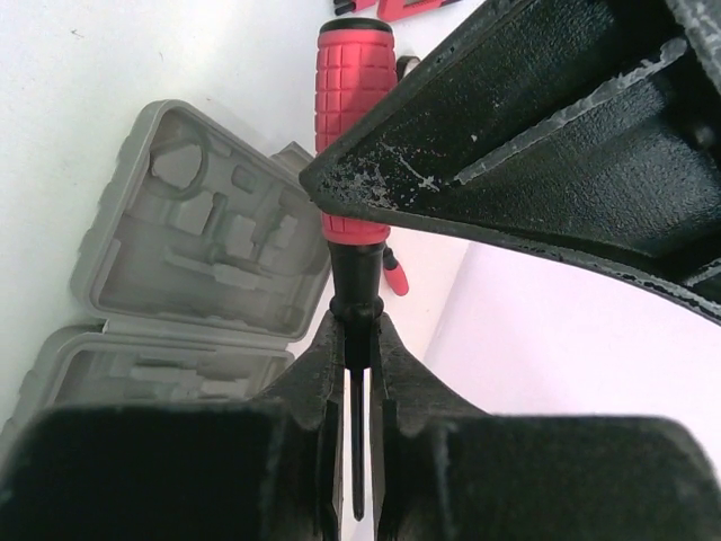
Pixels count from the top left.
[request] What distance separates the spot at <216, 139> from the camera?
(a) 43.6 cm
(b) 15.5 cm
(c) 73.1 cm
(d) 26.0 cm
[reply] (d) 26.0 cm
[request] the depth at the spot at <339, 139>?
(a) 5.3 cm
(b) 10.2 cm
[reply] (b) 10.2 cm
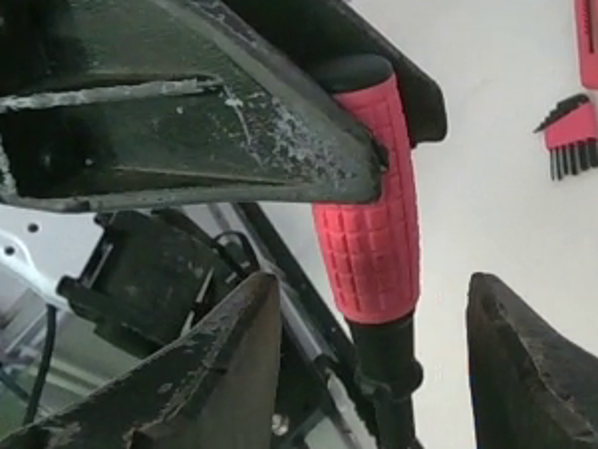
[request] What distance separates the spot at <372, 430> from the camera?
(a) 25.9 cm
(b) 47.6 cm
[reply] (b) 47.6 cm
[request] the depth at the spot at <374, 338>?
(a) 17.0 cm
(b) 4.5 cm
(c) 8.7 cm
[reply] (a) 17.0 cm
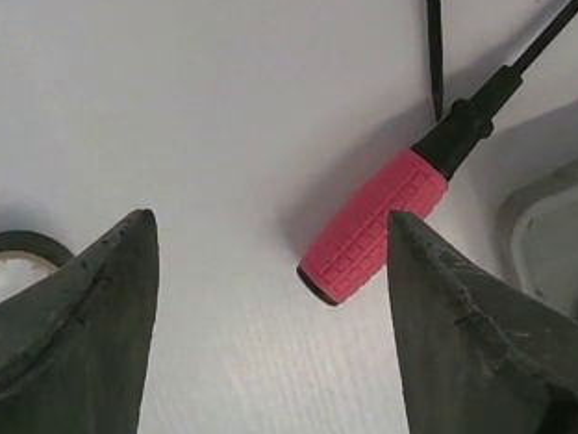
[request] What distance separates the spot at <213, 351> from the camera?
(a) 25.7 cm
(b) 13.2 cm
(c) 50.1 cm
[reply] (a) 25.7 cm
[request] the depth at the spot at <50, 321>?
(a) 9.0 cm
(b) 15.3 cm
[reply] (a) 9.0 cm
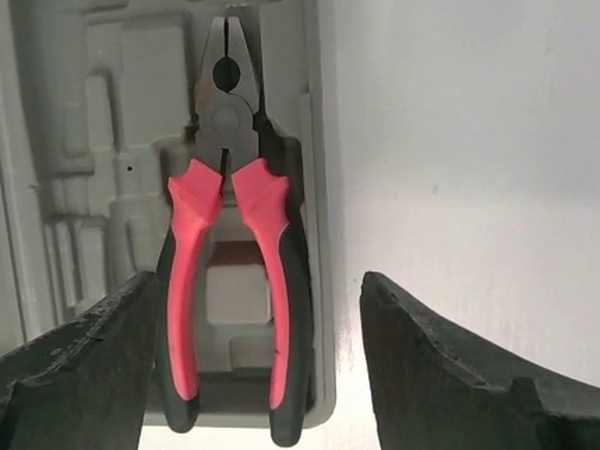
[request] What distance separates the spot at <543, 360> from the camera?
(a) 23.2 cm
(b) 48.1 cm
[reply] (a) 23.2 cm
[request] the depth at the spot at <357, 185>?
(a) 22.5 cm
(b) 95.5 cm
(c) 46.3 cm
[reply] (a) 22.5 cm
